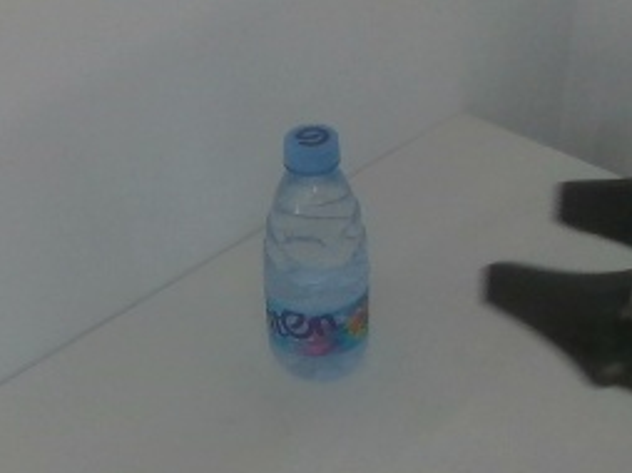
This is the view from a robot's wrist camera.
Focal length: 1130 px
Prompt: how wide would u say the bottle at (314,242) is
Answer in mm. Tell me briefly.
Response: Approximately 61 mm.

Prompt: depth of the bottle at (314,242)
Answer in mm. Tell me briefly.
Response: Approximately 649 mm.

